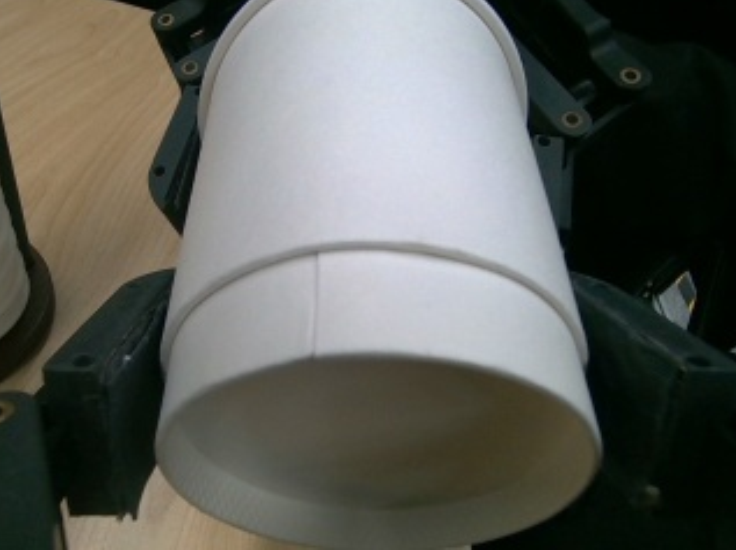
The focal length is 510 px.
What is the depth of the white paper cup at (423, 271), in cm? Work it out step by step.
Physical span ≈ 5.4 cm
Endpoints: (177, 271), (565, 271)
Span in the image = 565 - 177 = 388 px
Distance from the camera = focal length · physical span / span in the image = 510 · 5.4 / 388 = 7.1 cm
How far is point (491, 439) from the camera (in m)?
0.072
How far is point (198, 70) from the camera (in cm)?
14.0
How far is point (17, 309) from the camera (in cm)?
22.5
